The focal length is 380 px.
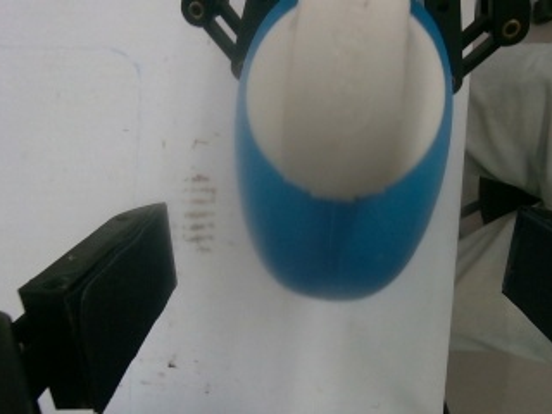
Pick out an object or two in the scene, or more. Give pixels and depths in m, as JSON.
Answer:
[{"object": "bottle", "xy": [342, 225], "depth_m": 0.075}]

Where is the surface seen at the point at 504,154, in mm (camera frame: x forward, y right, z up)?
(460, 294, 68)

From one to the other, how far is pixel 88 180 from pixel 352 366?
304mm

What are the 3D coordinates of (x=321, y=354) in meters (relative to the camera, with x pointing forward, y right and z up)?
(0.344, 0.043, -0.137)

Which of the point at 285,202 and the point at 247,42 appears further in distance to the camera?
the point at 247,42

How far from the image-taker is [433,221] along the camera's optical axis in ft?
1.07

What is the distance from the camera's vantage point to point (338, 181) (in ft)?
0.21

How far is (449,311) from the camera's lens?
12.88 inches

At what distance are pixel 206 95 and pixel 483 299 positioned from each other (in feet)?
1.30

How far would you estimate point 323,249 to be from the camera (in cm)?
8.1

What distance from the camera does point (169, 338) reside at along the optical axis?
362 mm

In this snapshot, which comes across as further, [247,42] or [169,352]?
[169,352]

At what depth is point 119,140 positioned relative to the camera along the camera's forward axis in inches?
14.30

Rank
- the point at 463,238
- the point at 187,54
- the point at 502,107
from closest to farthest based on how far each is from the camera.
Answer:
the point at 187,54 < the point at 502,107 < the point at 463,238

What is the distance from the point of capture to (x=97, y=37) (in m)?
0.36

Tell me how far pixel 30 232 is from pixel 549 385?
1.19 m

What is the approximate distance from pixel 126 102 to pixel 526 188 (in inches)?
19.59

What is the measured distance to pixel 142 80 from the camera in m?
0.36
